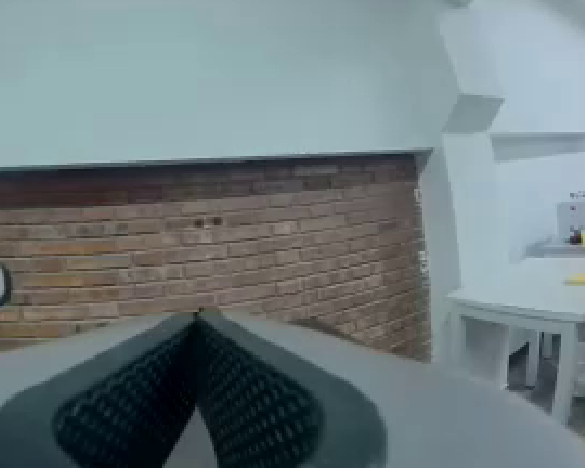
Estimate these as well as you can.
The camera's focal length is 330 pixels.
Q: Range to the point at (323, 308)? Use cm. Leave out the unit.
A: 142.0
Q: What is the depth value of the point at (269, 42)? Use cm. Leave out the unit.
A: 115.0
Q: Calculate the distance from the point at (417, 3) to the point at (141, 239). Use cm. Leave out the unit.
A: 167.2
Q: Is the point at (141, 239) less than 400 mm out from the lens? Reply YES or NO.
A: NO
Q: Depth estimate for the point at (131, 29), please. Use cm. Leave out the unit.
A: 89.5
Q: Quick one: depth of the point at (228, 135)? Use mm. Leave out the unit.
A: 1078
